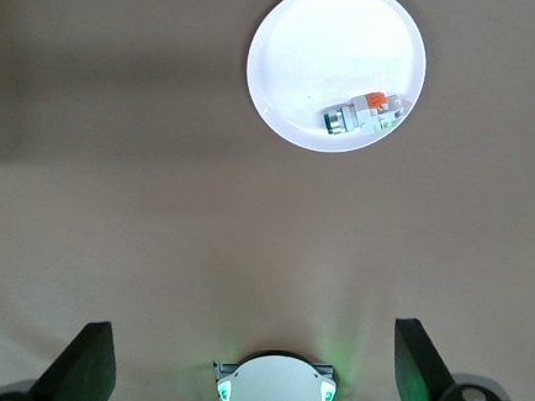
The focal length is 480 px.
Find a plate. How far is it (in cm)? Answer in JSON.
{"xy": [337, 42], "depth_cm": 49.8}
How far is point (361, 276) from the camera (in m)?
0.66
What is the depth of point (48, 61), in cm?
51.2
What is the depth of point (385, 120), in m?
0.51
